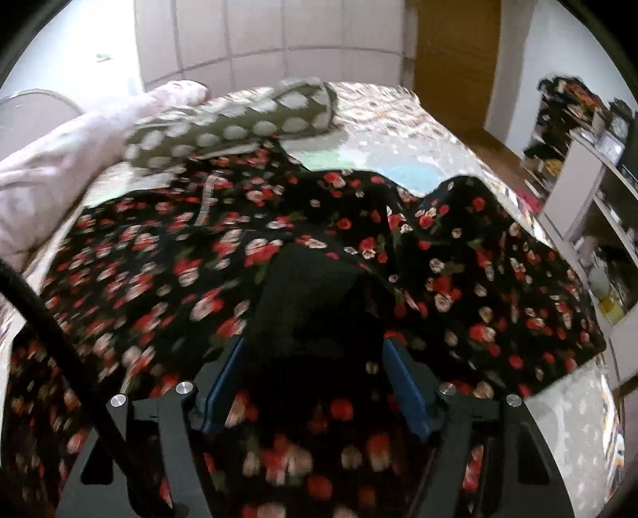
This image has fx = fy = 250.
### What's farther from the viewpoint: the spot at pixel (139, 293) or the spot at pixel (483, 143)?
The spot at pixel (483, 143).

### Between the spot at pixel (463, 356) and the spot at pixel (134, 215), which is at greater depth?
The spot at pixel (134, 215).

### is the spot at pixel (420, 177) more distant from the lens than the spot at pixel (441, 389)
Yep.

### How much distance separates the camera from the spot at pixel (250, 133)? Answer in centimeters.
~36.0 centimeters.

### How far is it from the spot at pixel (250, 133) over to the spot at pixel (441, 389)? Answer in centimeters.
~43.3 centimeters.

